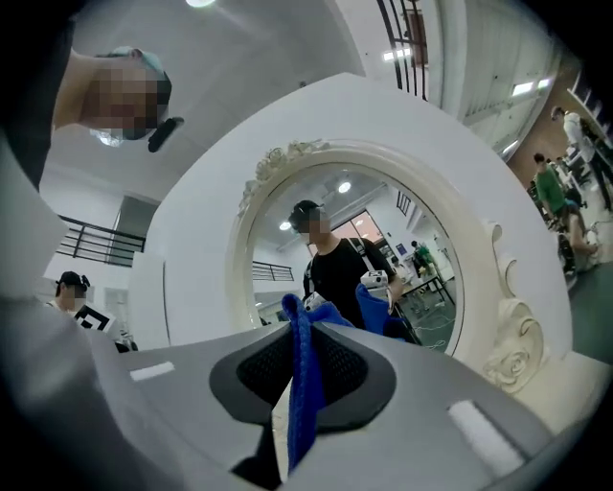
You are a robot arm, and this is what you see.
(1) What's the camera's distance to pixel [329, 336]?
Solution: 0.081m
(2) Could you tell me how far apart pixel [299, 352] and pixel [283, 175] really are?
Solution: 0.394m
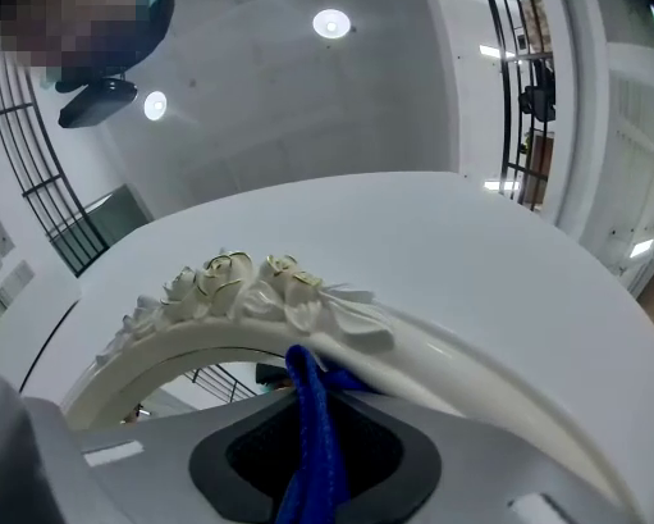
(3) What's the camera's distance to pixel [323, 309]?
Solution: 0.114m
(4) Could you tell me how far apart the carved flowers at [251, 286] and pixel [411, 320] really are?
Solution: 0.113m
